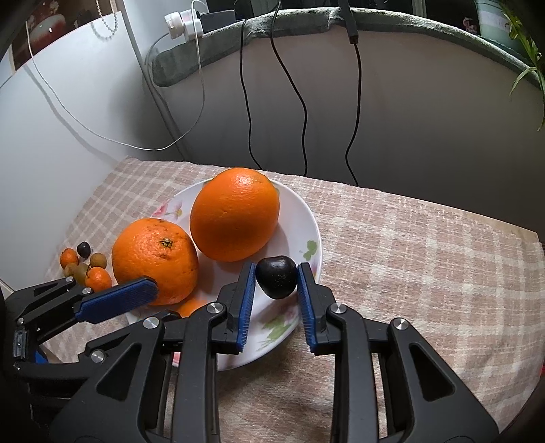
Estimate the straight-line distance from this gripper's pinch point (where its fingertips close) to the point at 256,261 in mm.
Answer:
46

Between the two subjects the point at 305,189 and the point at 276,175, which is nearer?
the point at 305,189

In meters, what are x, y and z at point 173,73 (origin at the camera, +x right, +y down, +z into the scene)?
(-0.218, -0.308, 0.342)

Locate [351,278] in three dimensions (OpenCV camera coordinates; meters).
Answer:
(0.061, 0.050, 0.153)

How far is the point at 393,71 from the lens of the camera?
0.19 metres

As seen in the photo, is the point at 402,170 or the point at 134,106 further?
the point at 134,106

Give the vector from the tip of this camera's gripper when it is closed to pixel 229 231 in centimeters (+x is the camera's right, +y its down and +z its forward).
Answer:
(-3.1, -2.6, 0.9)

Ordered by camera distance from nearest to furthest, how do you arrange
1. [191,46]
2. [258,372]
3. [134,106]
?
[258,372]
[191,46]
[134,106]

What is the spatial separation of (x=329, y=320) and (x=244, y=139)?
1.313ft

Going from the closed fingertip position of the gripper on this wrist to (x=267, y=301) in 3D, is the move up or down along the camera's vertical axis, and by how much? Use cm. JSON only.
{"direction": "down", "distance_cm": 2.3}

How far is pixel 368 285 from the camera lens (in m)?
0.15

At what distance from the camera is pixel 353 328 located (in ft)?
0.22

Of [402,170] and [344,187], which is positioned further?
[402,170]

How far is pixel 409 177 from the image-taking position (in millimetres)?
298

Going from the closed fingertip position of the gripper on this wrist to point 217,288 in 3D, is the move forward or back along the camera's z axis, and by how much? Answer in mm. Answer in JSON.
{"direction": "forward", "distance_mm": 35}

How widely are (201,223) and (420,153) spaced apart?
31.9cm

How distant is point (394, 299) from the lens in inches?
5.24

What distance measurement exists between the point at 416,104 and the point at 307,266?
0.885ft

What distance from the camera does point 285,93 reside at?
29.4cm

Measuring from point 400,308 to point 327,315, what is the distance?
9.5 centimetres

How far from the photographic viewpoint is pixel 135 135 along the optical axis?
0.42 meters

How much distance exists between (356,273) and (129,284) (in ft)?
0.53

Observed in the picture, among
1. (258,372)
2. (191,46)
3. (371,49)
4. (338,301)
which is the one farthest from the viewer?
(191,46)

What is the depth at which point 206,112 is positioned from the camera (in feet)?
1.32

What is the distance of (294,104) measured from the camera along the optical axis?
303 millimetres

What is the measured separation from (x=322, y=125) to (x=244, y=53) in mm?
178

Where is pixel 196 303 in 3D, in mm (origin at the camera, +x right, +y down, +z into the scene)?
(-65, 73, 157)
